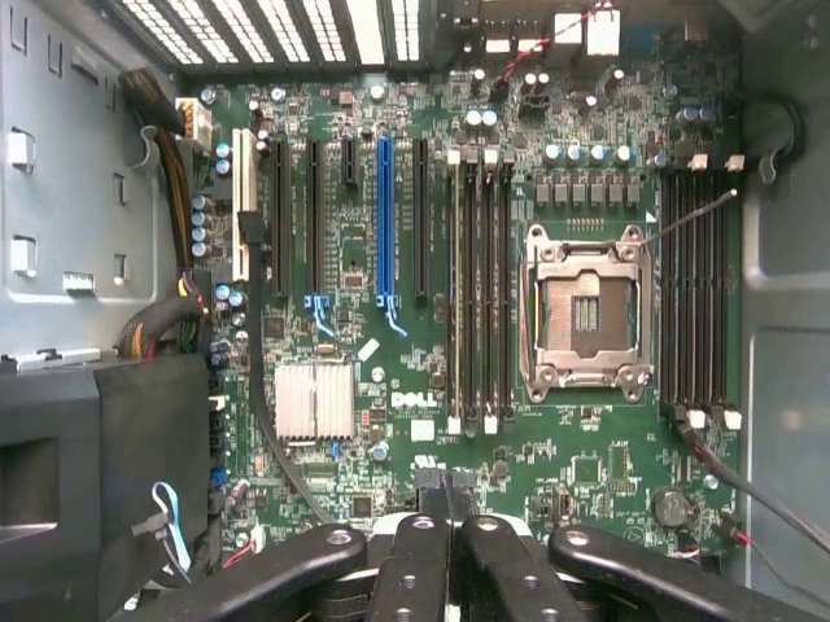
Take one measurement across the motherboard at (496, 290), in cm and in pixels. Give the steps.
True size ~ 30.4 cm
Edge pixels: (214, 290), (737, 290)
Apparent size = 737 - 214 = 523 px
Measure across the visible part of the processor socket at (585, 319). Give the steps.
True size ~ 8.3 cm
Edge pixels: (584, 241), (586, 386)
Apparent size = sqrt((586 - 584)**2 + (386 - 241)**2) = 145 px
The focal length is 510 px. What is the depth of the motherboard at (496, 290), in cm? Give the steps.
Distance = focal length * true size / apparent size = 510 * 30.4 / 523 = 29.6 cm
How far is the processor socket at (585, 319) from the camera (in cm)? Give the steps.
Distance = focal length * true size / apparent size = 510 * 8.3 / 145 = 29.2 cm
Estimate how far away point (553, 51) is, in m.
0.278
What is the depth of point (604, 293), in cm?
29.4
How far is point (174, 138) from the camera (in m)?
0.276
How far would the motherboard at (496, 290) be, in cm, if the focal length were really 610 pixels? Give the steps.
Distance = focal length * true size / apparent size = 610 * 30.4 / 523 = 35.5 cm
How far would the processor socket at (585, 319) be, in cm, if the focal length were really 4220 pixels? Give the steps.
Distance = focal length * true size / apparent size = 4220 * 8.3 / 145 = 241.6 cm
